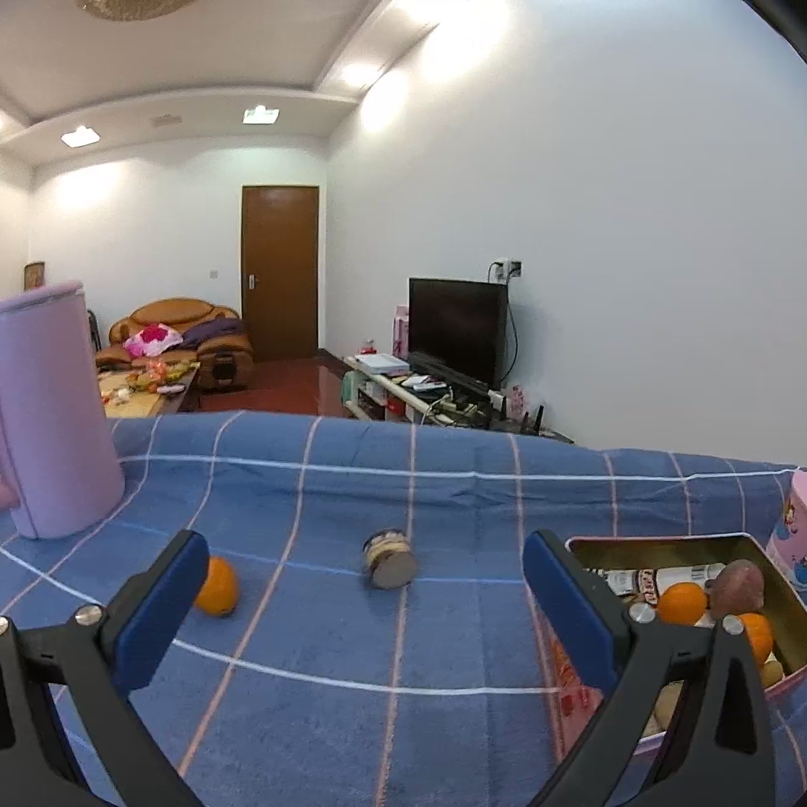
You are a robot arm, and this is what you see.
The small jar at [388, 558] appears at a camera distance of 23 centimetres.
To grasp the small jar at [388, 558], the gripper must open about 3 centimetres.
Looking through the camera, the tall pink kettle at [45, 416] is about 23 centimetres away.
